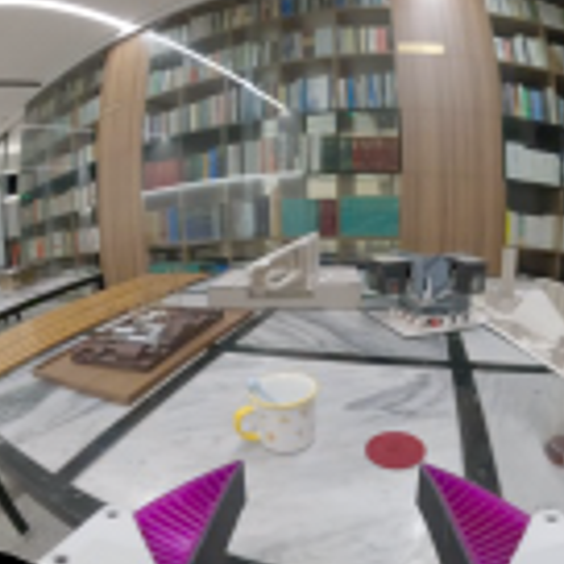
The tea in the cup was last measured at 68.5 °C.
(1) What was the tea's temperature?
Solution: The tea was last measured at 68.5 °C.
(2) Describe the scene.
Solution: Two magenta gripper fingers reach over a white marble-patterned table with dark lines, where a patterned cup with a yellow handle sits near a red disc. Further back are a dark brown tray on a wooden board and some grey and white objects. Tall shelves full of books, broken up by wooden panels, fill the background.
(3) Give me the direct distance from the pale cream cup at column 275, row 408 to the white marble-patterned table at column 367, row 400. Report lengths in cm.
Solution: 23
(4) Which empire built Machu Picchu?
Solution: The Inca Empire
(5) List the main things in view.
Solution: Cup, red disc, brown tray, wooden board, marble-patterned table, bookshelves, gripper fingers
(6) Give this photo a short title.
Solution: Cup on a marble table
